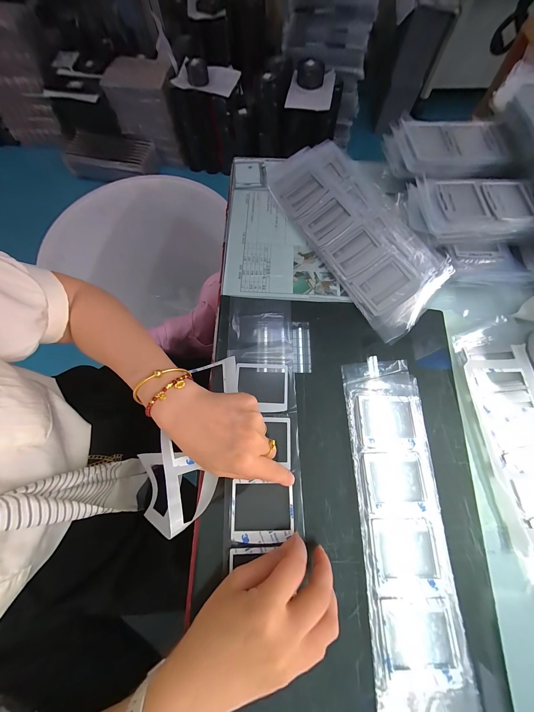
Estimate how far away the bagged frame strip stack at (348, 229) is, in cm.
37.9
